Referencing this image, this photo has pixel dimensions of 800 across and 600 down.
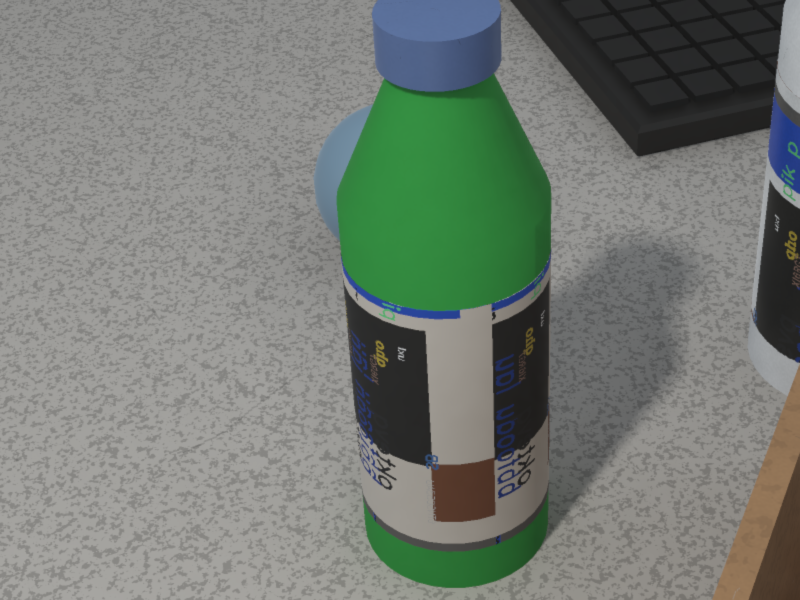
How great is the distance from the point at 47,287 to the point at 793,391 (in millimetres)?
321

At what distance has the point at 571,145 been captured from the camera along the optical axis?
63.5 centimetres

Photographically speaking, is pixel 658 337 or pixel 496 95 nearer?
pixel 496 95

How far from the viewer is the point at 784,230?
0.483 metres

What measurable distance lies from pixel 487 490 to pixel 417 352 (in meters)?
0.052

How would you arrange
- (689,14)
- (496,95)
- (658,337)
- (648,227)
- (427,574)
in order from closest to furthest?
(496,95) → (427,574) → (658,337) → (648,227) → (689,14)

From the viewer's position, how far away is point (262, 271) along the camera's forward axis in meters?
0.580

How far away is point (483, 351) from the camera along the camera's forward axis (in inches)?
15.94

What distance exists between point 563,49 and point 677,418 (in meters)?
0.221

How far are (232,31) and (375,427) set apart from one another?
0.337 meters

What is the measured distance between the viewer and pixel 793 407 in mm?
333

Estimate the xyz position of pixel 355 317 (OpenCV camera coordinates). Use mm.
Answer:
(-11, 4, 415)

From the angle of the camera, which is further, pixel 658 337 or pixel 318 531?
pixel 658 337

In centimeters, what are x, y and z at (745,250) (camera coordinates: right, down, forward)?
(12.3, -1.8, 57.6)

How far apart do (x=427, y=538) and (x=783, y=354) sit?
0.449ft

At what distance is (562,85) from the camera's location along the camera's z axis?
2.204 feet

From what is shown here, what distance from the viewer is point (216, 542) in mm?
476

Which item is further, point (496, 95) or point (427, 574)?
point (427, 574)

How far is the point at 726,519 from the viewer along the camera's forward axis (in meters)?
0.473

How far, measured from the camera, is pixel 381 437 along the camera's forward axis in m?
0.432

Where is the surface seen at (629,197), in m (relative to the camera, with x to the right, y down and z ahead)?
(0.086, -0.038, 0.605)

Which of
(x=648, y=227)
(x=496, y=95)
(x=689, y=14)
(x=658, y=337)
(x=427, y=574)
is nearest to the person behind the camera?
(x=496, y=95)

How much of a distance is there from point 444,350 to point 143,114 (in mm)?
305
